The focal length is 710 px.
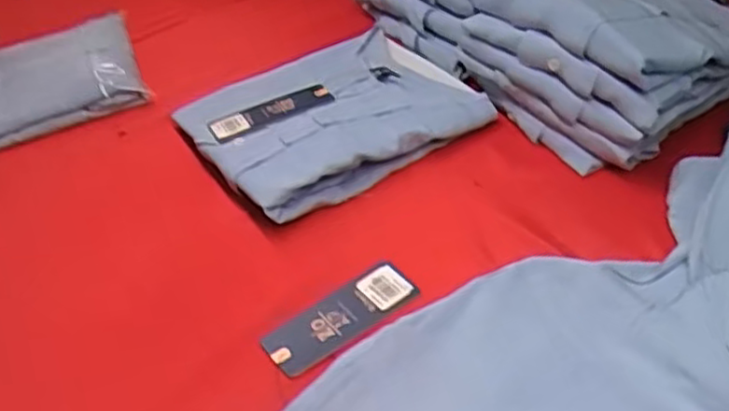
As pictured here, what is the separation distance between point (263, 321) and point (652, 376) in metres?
0.273

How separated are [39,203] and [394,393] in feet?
1.356

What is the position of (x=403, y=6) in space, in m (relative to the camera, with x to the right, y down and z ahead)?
(0.044, -0.225, 0.797)

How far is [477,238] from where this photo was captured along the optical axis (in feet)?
2.010

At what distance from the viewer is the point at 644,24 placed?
1.900ft

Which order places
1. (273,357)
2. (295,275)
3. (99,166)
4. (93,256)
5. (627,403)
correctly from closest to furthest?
(627,403) < (273,357) < (295,275) < (93,256) < (99,166)

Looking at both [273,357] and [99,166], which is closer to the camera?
[273,357]

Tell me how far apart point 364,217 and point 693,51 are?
306mm

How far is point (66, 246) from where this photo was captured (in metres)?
0.650

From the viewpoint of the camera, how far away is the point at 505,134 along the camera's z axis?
674mm

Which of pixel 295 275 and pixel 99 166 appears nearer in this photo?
pixel 295 275

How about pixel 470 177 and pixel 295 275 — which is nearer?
pixel 295 275

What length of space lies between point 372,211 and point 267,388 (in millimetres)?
181

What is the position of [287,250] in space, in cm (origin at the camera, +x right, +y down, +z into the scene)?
(-6.3, 3.7, 58.8)

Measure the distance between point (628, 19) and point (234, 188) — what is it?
0.366 m

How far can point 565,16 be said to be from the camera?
58.4 cm

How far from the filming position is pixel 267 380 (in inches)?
20.21

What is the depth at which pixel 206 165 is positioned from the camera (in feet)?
2.165

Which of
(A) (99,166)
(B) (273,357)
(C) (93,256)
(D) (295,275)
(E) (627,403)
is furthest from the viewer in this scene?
(A) (99,166)

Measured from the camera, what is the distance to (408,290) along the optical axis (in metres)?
0.552

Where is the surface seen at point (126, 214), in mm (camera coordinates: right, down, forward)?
(-215, 8, 658)

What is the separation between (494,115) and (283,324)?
29.8cm

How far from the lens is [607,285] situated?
0.519 m
